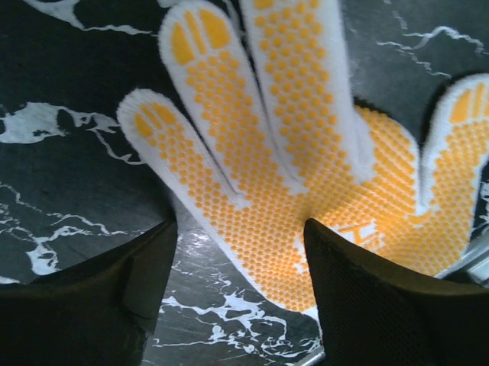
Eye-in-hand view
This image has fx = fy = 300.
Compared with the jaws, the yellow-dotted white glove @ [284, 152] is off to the right.
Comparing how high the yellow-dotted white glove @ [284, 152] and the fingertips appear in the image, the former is higher.
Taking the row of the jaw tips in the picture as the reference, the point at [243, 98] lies above it.
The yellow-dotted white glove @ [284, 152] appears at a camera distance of 12.3cm.
